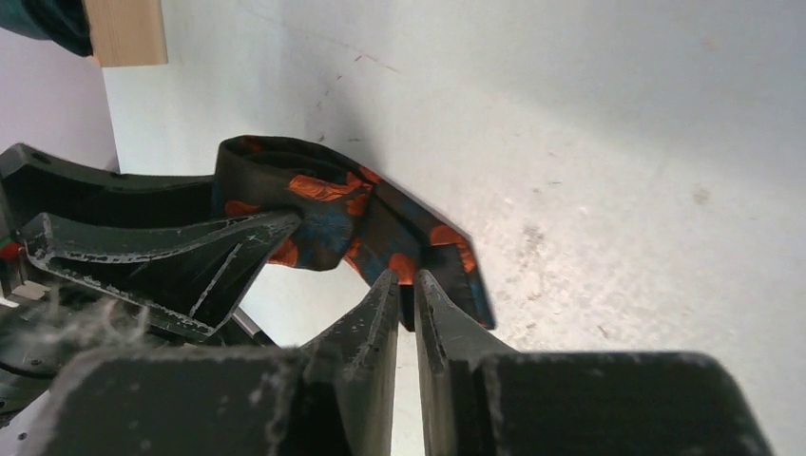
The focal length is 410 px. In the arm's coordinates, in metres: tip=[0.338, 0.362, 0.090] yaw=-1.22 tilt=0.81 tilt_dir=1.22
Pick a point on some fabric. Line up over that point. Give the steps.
Fabric: pixel (368, 227)
Spot straight below the gripper: (505, 214)
Gap right in the image ≈ -0.085 m
Gap up in the image ≈ -0.024 m
Image right, in the arm's axes = (cos(yaw), sin(yaw)) = (cos(-1.22), sin(-1.22)) = (0.344, -0.939)
Image up, in the arm's axes = (-sin(yaw), cos(yaw)) = (0.939, 0.344)
Move = gap right * image right + gap up * image up = -0.085 * (0.344, -0.939) + (-0.024) * (0.939, 0.344) = (-0.052, 0.072) m
Goal = tip + move = (0.338, 0.362) + (-0.052, 0.072) = (0.286, 0.434) m
Distance to move = sqrt((-0.052)^2 + 0.072^2) = 0.089 m
Lined up already (within 0.02 m)? 0.089 >= 0.02, so no
